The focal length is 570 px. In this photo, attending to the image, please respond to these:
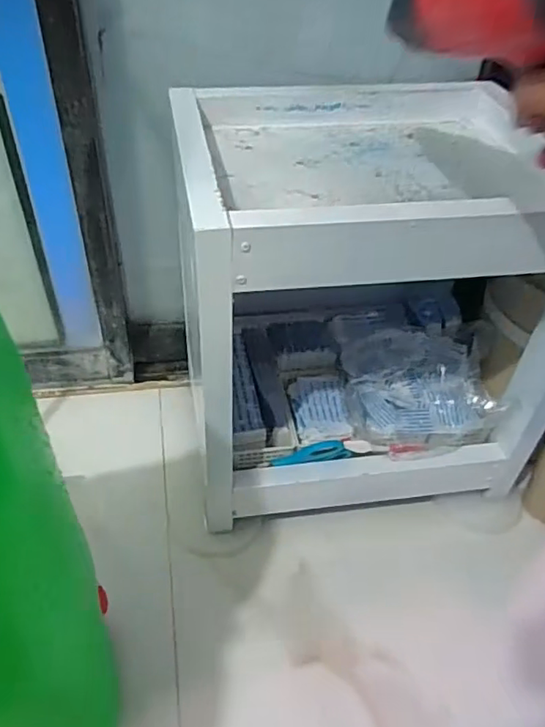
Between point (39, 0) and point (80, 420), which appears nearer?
point (39, 0)

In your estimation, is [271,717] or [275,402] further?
[275,402]

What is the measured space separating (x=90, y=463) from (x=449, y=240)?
19.59 inches

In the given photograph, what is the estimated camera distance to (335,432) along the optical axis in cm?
61.6

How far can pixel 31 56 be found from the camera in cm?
62.8

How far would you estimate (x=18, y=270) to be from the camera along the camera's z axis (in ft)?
2.262

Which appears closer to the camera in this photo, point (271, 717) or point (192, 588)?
point (271, 717)

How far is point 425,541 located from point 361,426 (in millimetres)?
153

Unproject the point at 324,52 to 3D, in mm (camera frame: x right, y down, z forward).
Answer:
(55, -330, 681)

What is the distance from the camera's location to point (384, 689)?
1.652ft

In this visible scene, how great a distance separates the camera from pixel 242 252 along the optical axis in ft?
1.354

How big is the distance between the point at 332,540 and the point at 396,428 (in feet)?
0.479

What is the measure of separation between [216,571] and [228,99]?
49.6 centimetres

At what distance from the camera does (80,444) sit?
2.407 ft

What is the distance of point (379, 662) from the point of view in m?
0.524

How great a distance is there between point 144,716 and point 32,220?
1.760 feet

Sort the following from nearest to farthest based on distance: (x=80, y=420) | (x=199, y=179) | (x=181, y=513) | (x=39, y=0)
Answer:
(x=199, y=179) < (x=39, y=0) < (x=181, y=513) < (x=80, y=420)

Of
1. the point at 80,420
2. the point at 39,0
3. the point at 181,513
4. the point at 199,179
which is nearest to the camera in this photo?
the point at 199,179

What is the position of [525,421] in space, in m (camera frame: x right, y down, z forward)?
(0.261, 0.064, 0.600)

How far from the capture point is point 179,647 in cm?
51.8

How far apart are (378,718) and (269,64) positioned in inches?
26.87

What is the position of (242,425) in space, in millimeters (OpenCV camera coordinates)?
(-34, 73, 632)

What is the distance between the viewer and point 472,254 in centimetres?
46.5
